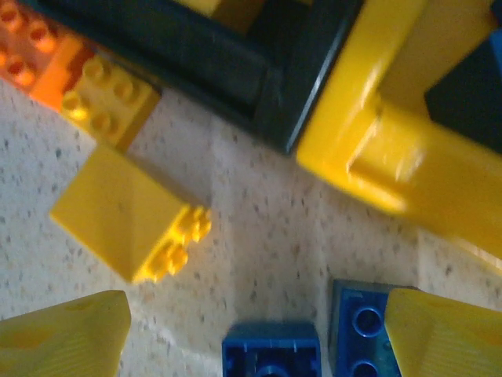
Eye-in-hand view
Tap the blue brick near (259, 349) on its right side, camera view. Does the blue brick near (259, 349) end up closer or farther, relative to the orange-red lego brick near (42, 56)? closer
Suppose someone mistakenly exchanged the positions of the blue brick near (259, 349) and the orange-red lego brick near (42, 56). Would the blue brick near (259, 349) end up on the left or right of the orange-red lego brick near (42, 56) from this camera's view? left
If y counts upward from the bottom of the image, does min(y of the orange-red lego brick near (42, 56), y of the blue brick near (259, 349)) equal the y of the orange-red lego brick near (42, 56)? no
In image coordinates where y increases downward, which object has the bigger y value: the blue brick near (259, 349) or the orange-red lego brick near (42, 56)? the blue brick
